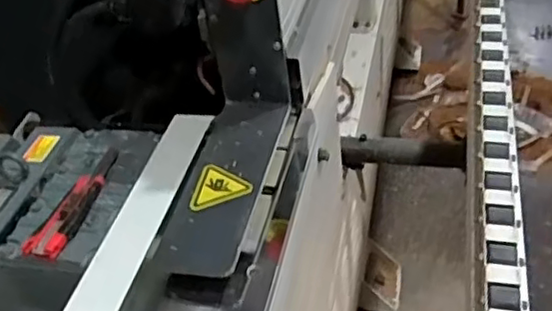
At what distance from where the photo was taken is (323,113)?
1.030 meters

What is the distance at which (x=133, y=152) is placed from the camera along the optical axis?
31.27 inches

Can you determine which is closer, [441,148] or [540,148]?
[441,148]

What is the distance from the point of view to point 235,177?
0.652 m

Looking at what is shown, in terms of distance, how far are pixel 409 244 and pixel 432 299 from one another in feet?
0.863

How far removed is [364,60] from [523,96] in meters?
1.058

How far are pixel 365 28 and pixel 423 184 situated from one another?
0.671 m

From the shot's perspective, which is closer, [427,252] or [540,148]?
[427,252]

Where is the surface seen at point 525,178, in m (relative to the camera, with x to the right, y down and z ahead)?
(0.818, 0.075, 2.080)

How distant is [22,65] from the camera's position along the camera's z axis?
1.413 m

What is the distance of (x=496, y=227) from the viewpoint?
599 mm

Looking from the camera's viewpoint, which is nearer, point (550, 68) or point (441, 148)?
point (441, 148)

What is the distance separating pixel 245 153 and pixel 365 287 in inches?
40.74

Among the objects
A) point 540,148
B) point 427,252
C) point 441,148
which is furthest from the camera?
point 540,148

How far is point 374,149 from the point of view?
1.096 m

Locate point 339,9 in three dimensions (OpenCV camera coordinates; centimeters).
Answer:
(15.3, -35.0, 153.4)

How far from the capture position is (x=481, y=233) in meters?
0.608

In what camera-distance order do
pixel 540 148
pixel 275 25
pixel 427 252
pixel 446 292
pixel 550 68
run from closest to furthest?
pixel 275 25, pixel 446 292, pixel 427 252, pixel 540 148, pixel 550 68

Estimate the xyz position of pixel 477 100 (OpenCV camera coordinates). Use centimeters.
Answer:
(24.7, -6.7, 77.8)

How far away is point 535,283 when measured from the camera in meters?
1.687

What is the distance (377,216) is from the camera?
196.6 centimetres

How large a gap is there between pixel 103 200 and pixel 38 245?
0.304ft

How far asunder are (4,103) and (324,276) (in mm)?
849
